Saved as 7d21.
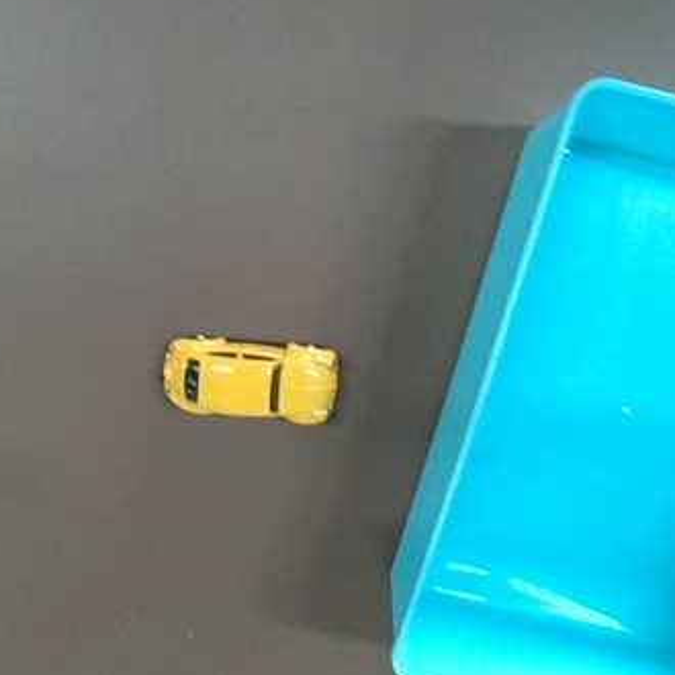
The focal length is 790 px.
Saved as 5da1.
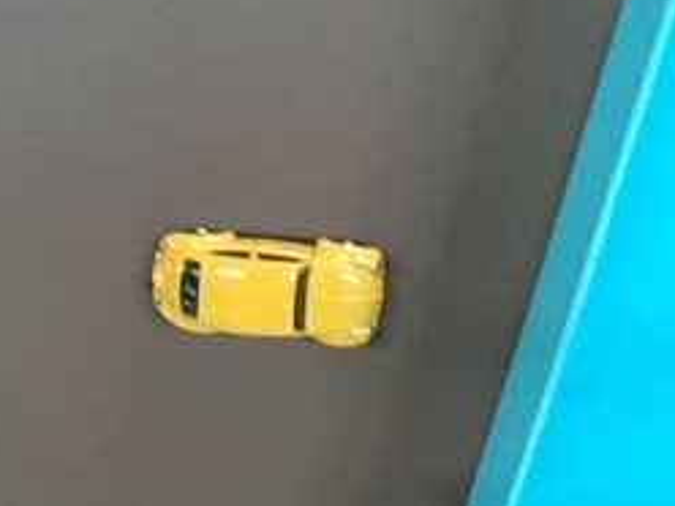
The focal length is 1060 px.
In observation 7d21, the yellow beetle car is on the left.
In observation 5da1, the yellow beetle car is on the left.
